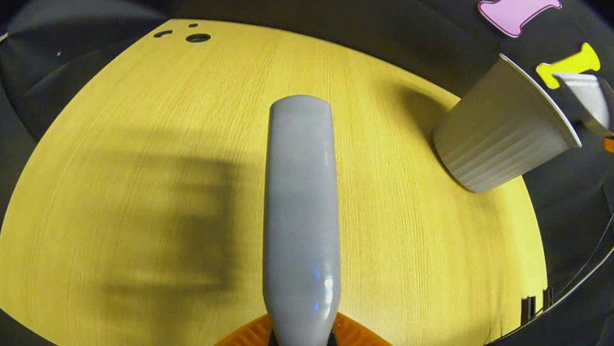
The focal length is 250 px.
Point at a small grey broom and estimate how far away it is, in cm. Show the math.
Location: (302, 212)
Opposite edges: (263, 286), (341, 286)
Apparent size = 341 − 263 = 78 px
Physical size ≈ 3.6 cm
Depth = focal length × physical size ÷ apparent size = 250 × 3.6 ÷ 78 = 11.5 cm
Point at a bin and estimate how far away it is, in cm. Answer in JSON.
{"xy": [503, 131], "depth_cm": 26.7}
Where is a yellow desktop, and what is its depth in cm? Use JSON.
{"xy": [142, 173], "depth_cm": 23.3}
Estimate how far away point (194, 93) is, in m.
0.30
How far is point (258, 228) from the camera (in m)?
0.25
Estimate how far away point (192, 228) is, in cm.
22.7
